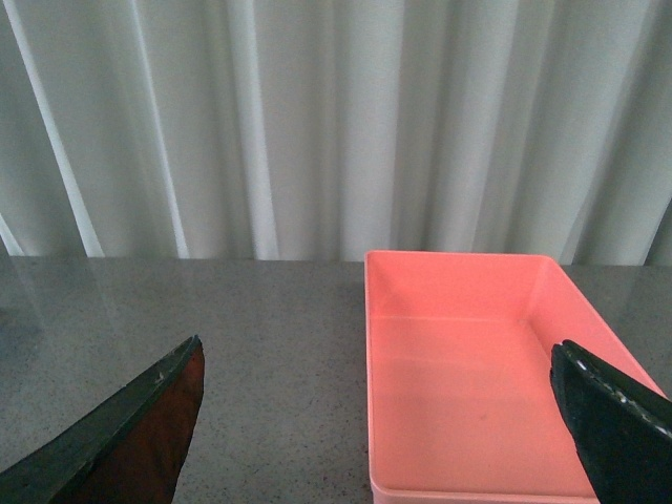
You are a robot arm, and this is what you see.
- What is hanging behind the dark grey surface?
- A pale grey curtain hangs behind the dark grey surface.
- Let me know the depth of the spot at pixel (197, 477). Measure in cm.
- roughly 38.8 cm
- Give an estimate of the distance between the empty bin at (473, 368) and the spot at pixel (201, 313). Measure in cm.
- roughly 38.3 cm
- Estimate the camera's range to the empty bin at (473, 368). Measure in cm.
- roughly 51.1 cm
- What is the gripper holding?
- Nothing, it's open and empty.
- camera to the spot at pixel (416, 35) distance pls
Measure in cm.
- roughly 56.6 cm
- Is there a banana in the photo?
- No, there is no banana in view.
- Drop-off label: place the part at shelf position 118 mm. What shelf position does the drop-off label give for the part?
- The label gives a shelf position of 118 mm.
